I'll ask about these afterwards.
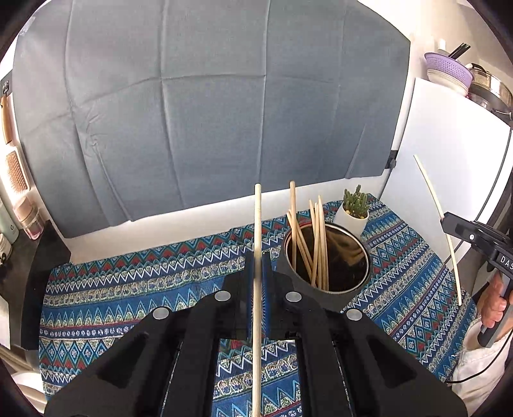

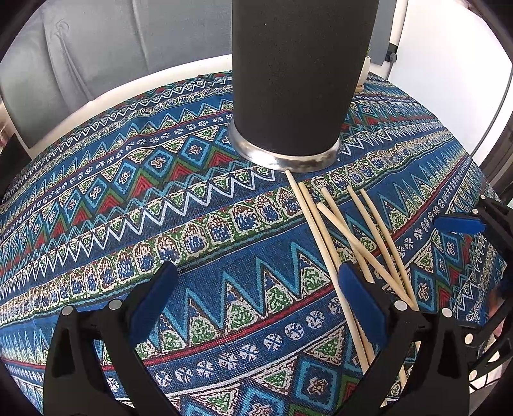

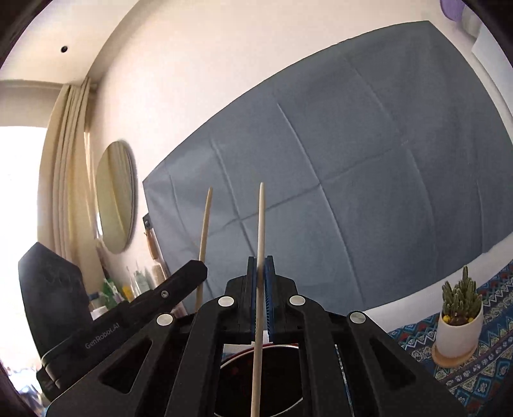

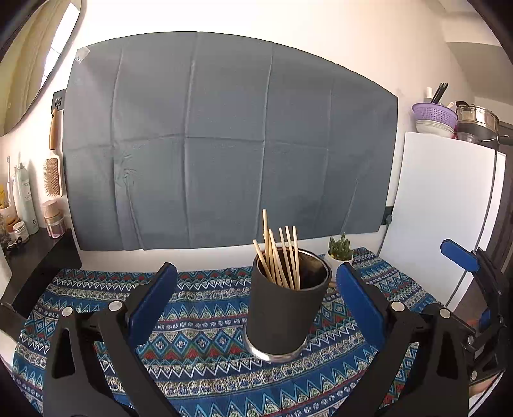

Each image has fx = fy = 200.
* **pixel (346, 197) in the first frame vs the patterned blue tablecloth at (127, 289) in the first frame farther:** Pixel (346, 197) in the first frame.
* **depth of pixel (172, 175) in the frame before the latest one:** 23 inches.
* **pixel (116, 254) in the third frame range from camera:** 34 inches.
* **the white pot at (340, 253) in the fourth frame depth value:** 17 inches.
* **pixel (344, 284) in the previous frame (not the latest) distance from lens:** 15 inches.
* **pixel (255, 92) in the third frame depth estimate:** 17 inches.
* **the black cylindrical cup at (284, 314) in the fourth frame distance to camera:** 9 inches.
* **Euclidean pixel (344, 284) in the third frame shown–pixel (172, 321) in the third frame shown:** 16 inches.
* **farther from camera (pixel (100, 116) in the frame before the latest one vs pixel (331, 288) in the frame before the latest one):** Pixel (100, 116) in the frame before the latest one.
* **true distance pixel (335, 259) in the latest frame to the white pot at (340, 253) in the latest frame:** 1 inch.
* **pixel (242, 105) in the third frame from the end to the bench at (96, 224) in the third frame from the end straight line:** 6 inches.
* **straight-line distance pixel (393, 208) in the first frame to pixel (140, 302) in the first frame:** 39 inches.
